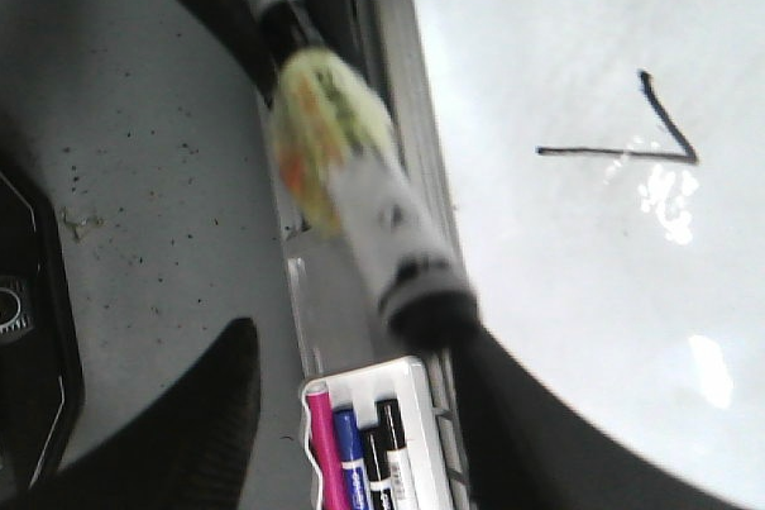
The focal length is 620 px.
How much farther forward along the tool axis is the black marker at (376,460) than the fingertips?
22.1 centimeters
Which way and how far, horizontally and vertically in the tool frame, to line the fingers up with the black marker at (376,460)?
right 1.0 centimeters, then down 23.5 centimeters
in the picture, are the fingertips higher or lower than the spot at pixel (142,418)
higher
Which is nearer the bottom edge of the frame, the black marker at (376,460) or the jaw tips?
the black marker at (376,460)
